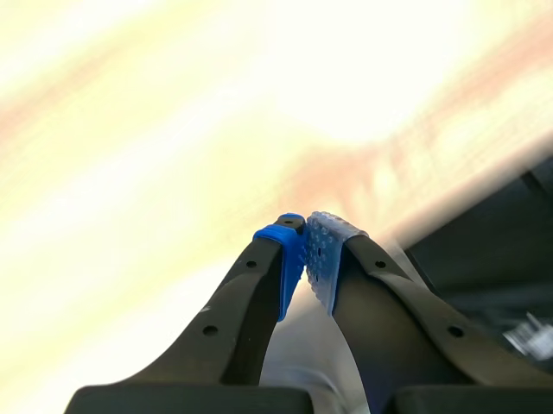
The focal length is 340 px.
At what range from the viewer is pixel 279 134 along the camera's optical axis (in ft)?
0.620

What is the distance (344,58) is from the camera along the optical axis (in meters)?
0.190

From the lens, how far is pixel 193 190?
0.192 meters

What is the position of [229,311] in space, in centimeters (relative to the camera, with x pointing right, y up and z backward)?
(-1.0, -2.0, -7.1)

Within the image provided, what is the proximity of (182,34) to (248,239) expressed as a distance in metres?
0.133

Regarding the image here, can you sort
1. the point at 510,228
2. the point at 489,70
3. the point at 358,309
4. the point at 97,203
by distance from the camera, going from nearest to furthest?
the point at 358,309 < the point at 489,70 < the point at 97,203 < the point at 510,228

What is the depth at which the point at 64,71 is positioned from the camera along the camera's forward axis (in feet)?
0.704

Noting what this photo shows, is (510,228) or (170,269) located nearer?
(170,269)

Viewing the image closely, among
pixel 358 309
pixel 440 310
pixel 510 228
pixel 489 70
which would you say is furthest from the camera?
pixel 510 228

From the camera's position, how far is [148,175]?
19.7 centimetres

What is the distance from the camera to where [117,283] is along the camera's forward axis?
0.628ft

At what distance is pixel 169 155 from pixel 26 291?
0.385ft

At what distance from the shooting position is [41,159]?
20.8 centimetres

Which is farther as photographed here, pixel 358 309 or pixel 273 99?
pixel 273 99

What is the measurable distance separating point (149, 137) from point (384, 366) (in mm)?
178

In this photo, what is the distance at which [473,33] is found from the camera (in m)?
0.181

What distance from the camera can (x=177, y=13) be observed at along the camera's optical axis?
209mm

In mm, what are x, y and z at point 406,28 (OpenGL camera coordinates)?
(71, 103, -187)

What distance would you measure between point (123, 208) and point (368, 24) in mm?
175

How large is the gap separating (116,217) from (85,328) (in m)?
0.065

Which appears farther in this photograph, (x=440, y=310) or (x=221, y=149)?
(x=221, y=149)

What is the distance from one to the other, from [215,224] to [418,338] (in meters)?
0.137

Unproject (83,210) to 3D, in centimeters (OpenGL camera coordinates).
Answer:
(-11.6, 0.2, -20.0)
